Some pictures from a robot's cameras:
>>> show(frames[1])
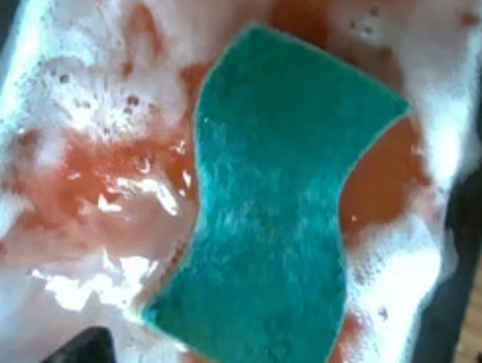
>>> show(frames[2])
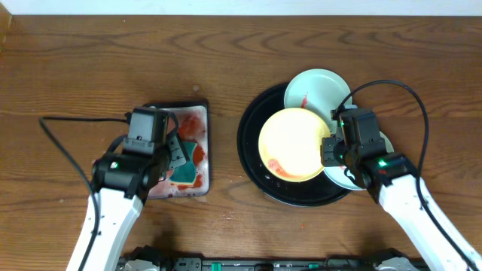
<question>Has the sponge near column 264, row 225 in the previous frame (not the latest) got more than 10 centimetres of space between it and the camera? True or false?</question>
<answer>True</answer>
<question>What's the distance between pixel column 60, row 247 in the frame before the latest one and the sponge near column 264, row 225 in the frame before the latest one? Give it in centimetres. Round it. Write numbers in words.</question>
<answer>Eight centimetres</answer>
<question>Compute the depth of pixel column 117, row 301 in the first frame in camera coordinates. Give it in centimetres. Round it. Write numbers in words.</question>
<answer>Twenty-five centimetres</answer>
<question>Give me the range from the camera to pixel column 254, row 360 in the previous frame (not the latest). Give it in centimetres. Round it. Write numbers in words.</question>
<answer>Twenty-three centimetres</answer>
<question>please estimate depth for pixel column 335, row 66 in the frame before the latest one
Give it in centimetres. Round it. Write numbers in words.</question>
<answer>Twenty-two centimetres</answer>
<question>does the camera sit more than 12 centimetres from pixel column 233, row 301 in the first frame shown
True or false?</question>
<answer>True</answer>
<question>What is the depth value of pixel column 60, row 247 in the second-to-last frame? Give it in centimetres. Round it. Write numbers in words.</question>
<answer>Twenty-four centimetres</answer>
